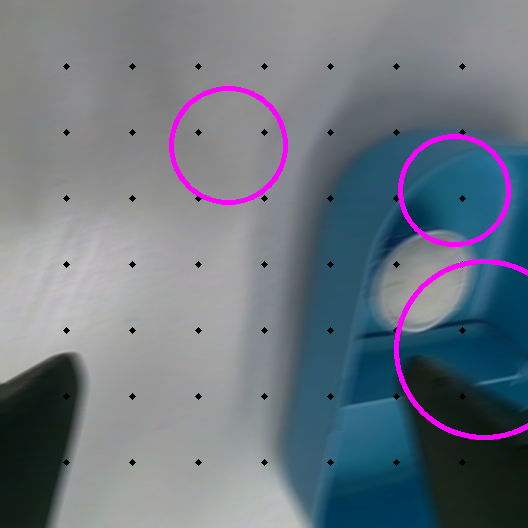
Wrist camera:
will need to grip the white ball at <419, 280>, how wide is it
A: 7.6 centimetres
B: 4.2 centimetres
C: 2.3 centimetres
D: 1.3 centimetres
B
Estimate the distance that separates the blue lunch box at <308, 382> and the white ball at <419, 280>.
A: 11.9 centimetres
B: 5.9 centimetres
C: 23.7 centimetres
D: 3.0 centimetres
B
